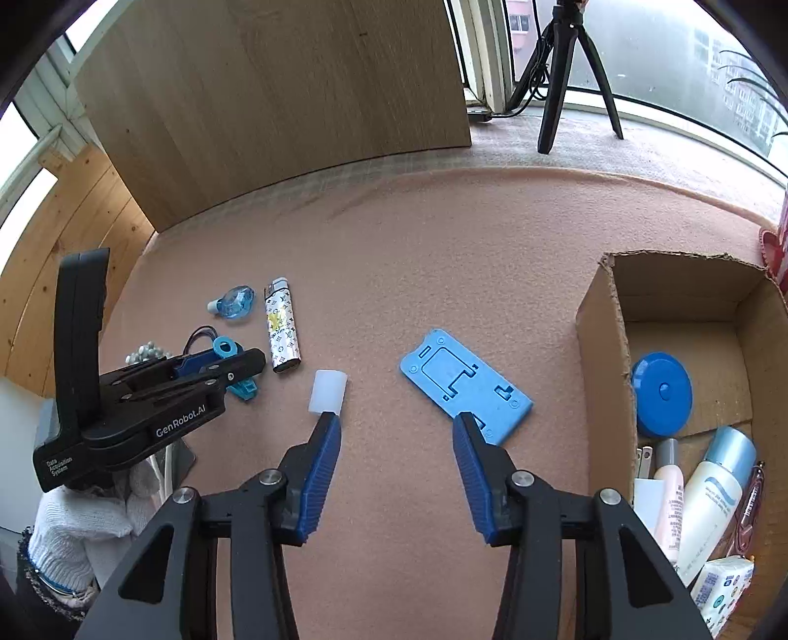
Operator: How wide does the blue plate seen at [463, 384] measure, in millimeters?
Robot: about 35 mm
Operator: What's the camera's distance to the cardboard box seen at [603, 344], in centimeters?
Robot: about 11.6 cm
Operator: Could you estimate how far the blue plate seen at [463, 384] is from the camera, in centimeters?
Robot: about 16.2 cm
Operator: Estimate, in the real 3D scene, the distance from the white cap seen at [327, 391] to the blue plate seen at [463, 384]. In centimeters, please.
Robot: about 7.9 cm
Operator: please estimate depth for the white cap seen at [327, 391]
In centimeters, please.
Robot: about 17.6 cm
